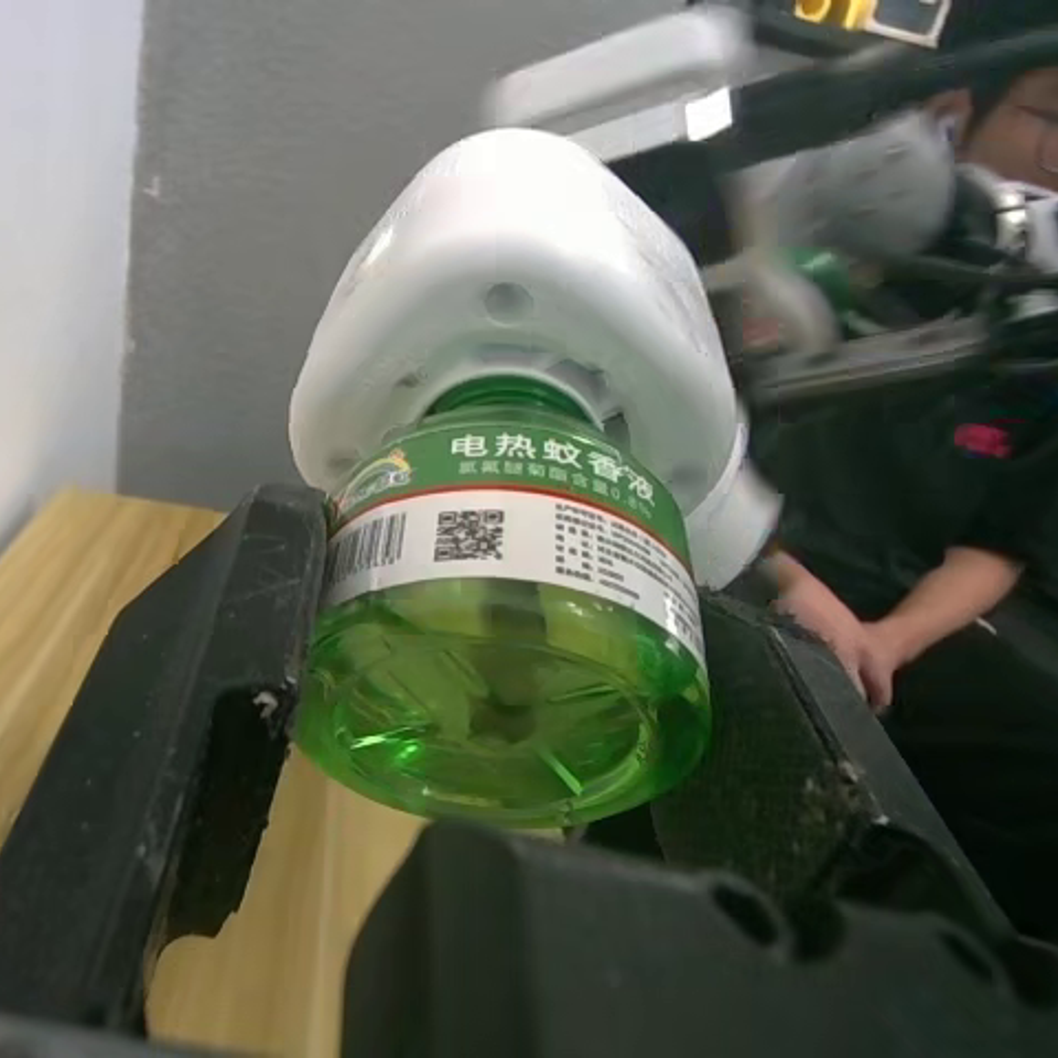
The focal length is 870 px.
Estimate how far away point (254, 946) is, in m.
0.31
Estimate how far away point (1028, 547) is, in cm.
92.9
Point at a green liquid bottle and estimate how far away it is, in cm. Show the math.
Pixel: (545, 682)
Edge pixels: (326, 574), (699, 631)
Span in pixels = sqrt((699 - 326)^2 + (631 - 574)^2) = 377 px
True span ≈ 3.4 cm
Distance = focal length * true span / span in pixels = 870 * 3.4 / 377 = 7.8 cm
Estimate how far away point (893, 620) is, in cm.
92.6
